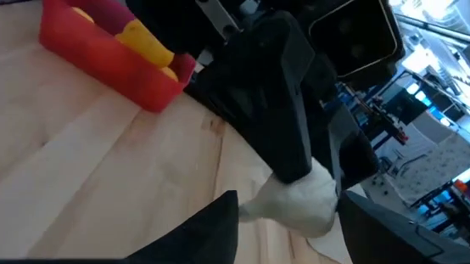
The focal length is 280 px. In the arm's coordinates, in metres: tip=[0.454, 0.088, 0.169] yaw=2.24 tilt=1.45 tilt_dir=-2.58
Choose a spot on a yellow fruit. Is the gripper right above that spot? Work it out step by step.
Yellow fruit: at (136, 37)
Going straight down, the gripper lands at: (292, 201)
Gap right in the image ≈ -0.154 m
Gap up in the image ≈ 0.292 m
Image right, in the arm's axes = (cos(yaw), sin(yaw)) = (cos(2.24), sin(2.24)) = (-0.620, 0.784)
Image up, in the arm's axes = (-sin(yaw), cos(yaw)) = (-0.784, -0.620)
Move = gap right × image right + gap up × image up = -0.154 × (-0.620, 0.784) + 0.292 × (-0.784, -0.620) = (-0.133, -0.302) m
New position = tip + move = (0.454, 0.088) + (-0.133, -0.302) = (0.321, -0.214) m
Distance to move = √((-0.133)² + (-0.302)²) = 0.330 m
Lined up (within 0.02 m)? 0.330 ≥ 0.02, so no
